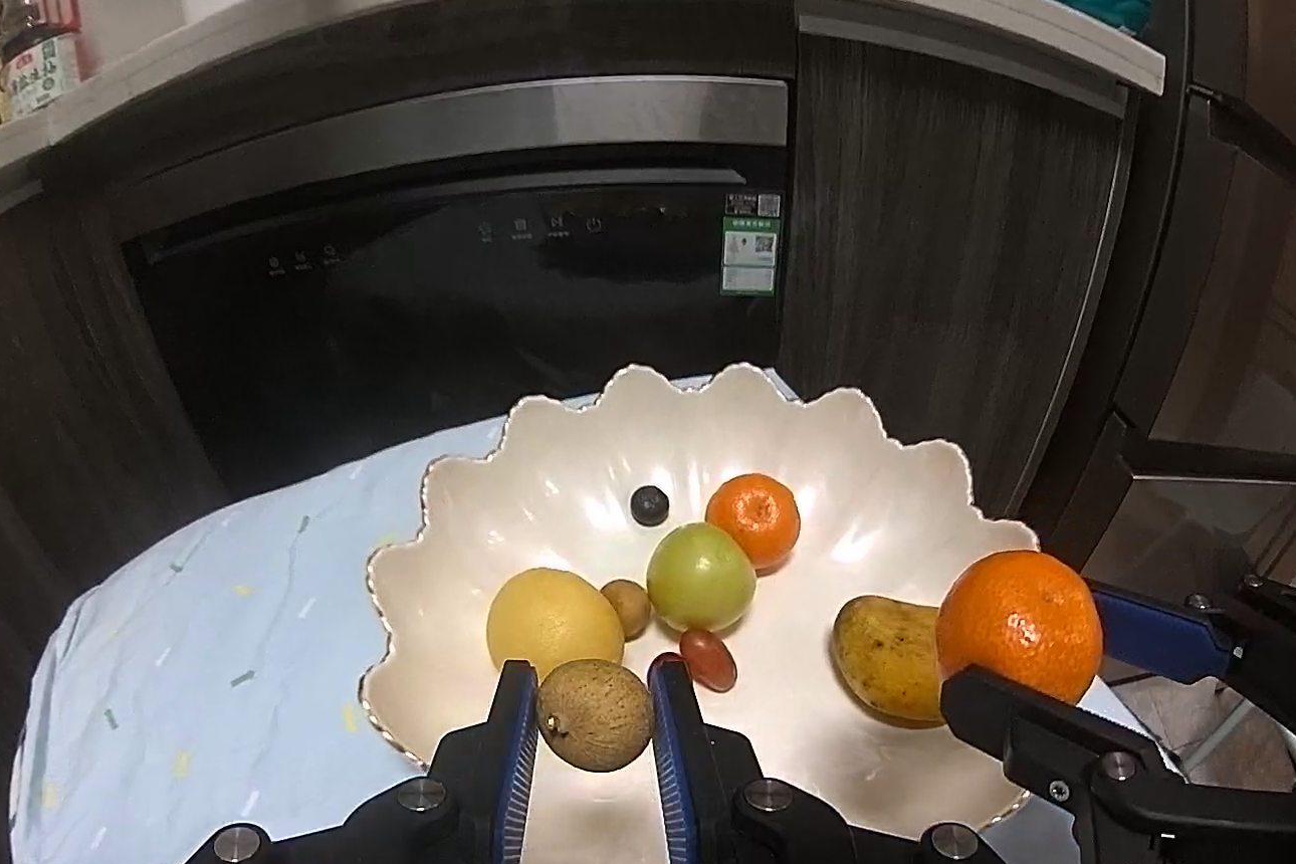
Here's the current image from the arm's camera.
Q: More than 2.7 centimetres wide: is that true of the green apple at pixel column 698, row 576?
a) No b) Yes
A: b
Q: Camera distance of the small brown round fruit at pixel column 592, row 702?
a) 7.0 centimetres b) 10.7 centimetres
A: b
